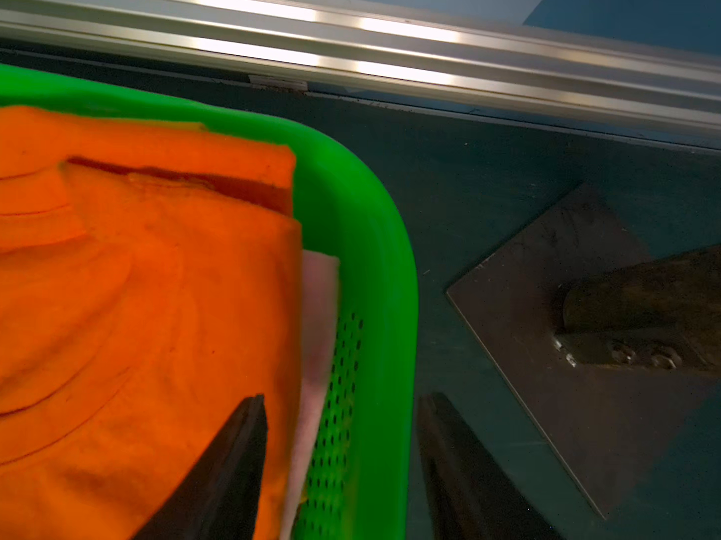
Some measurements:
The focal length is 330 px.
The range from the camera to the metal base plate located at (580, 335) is 20.1 cm.
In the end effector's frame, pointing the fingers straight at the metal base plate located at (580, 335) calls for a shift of 14.3 cm right and 5.1 cm down.
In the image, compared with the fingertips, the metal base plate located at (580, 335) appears higher.
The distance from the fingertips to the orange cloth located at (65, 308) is 13.5 cm.
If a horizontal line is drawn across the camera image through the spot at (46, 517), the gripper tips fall above it.
